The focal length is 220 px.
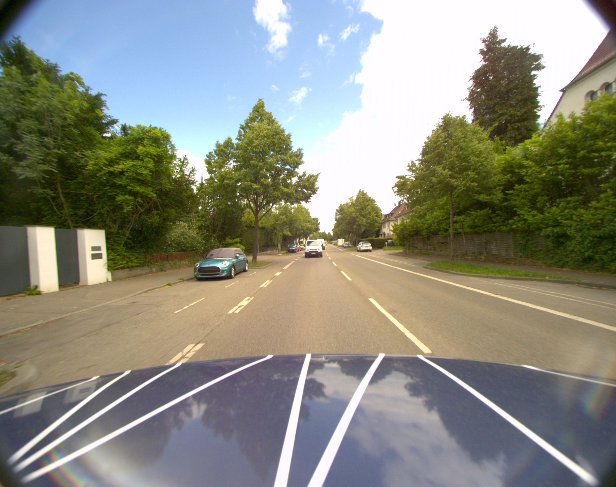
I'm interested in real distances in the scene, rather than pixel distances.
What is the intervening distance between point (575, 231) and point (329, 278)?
31.7ft

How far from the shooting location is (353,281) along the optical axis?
917 cm

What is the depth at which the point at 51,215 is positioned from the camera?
8.90 metres

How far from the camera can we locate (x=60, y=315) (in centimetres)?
544

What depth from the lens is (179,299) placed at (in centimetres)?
687

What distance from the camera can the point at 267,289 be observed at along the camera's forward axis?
26.6ft

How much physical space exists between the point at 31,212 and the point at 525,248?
2274 cm

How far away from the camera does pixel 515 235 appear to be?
1124 cm

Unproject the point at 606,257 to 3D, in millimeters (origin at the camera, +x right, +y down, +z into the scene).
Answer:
(10533, 408, 7653)

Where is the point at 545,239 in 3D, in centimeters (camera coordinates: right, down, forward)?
(1024, -30, 938)

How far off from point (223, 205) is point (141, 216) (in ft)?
19.0

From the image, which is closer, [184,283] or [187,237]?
[184,283]

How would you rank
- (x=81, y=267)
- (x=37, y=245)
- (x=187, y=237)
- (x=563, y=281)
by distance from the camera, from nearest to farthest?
1. (x=37, y=245)
2. (x=563, y=281)
3. (x=81, y=267)
4. (x=187, y=237)

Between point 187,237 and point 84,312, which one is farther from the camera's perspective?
point 187,237

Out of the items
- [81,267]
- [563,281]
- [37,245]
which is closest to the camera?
[37,245]

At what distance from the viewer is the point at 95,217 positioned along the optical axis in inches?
351

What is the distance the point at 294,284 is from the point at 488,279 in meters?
7.71

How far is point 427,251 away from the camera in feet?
67.2

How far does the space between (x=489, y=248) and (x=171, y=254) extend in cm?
1966

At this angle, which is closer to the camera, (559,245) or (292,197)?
(559,245)

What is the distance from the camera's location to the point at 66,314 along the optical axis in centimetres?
551

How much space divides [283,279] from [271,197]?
668 centimetres

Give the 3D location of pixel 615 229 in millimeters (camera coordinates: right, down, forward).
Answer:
(9820, -538, 6935)
